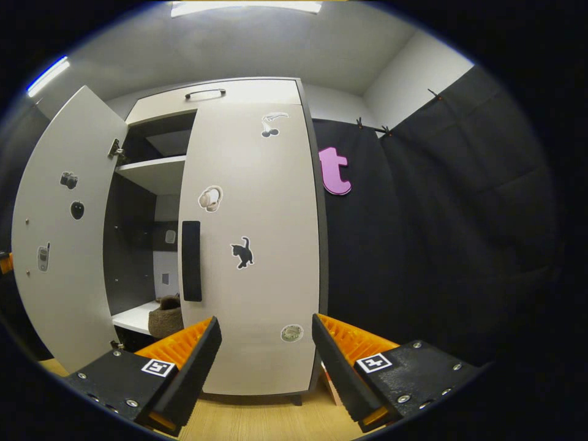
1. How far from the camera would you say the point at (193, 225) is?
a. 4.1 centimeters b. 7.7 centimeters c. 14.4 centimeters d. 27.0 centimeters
d. 27.0 centimeters
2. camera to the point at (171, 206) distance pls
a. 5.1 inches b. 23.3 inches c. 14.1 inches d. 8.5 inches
b. 23.3 inches
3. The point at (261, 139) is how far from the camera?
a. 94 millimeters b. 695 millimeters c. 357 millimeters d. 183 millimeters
c. 357 millimeters
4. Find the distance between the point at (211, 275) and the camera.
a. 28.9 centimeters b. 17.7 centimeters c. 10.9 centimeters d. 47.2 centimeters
a. 28.9 centimeters
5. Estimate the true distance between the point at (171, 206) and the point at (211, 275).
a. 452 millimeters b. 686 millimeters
a. 452 millimeters
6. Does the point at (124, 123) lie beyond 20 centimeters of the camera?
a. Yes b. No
a. Yes
